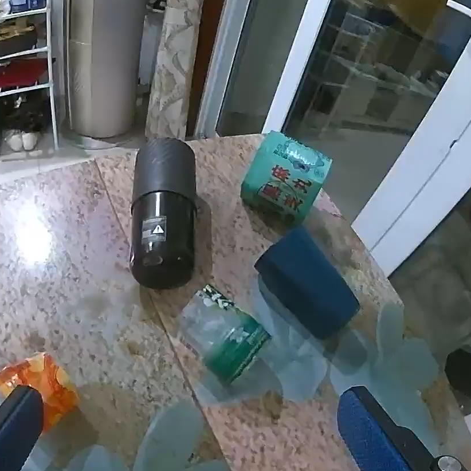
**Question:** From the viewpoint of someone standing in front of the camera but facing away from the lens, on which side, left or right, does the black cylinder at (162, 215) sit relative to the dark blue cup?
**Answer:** left

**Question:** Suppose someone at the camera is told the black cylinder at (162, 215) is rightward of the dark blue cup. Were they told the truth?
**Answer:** no

